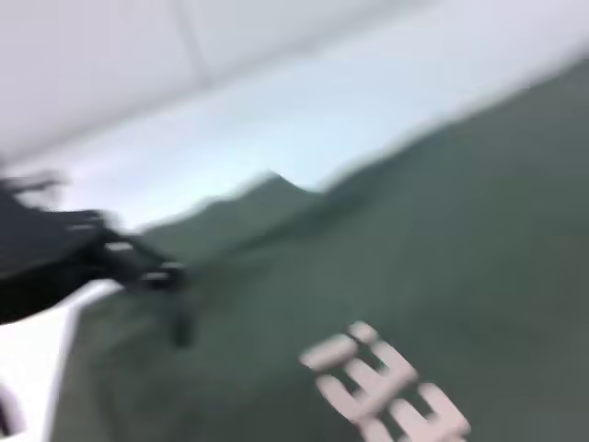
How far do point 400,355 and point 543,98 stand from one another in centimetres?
35.9

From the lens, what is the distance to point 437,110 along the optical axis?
60.6 cm

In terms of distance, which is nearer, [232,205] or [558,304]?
[558,304]

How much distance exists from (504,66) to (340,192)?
28.8 centimetres

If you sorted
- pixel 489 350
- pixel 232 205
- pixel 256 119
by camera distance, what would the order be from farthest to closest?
pixel 256 119 → pixel 232 205 → pixel 489 350

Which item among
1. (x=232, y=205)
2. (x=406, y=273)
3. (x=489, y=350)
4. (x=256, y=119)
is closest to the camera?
(x=489, y=350)

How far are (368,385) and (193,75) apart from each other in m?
0.576

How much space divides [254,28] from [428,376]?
1.993ft

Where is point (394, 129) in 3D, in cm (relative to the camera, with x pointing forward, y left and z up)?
(59.4, -10.0, 10.0)

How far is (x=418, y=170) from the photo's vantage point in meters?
0.523

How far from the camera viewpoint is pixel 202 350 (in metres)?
0.398

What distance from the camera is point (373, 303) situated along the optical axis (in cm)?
40.2

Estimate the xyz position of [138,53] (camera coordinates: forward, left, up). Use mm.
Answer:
(746, 214, 225)

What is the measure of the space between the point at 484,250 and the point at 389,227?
0.079 metres

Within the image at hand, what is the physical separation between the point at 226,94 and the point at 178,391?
0.477 m

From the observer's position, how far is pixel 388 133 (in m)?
0.589

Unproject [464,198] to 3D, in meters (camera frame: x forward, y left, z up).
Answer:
(0.477, -0.140, 0.021)

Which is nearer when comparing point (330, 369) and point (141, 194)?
point (330, 369)

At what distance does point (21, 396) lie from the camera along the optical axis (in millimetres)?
401

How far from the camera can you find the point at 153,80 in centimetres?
77.2

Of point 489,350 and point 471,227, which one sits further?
point 471,227

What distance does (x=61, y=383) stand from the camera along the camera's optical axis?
0.395 metres

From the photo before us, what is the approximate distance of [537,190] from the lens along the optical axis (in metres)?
0.468
